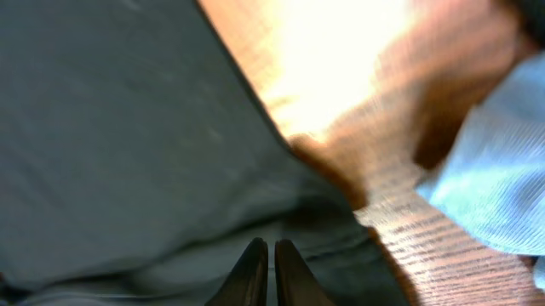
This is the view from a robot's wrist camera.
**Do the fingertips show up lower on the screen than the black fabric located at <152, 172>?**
Yes.

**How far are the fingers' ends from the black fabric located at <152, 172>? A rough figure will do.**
Close to 10 centimeters.

